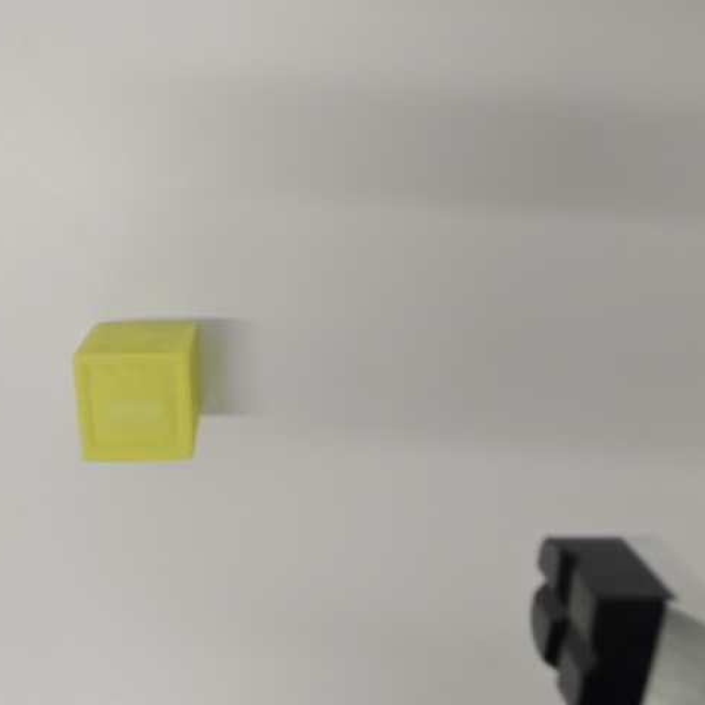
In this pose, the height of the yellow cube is 5.4 cm.
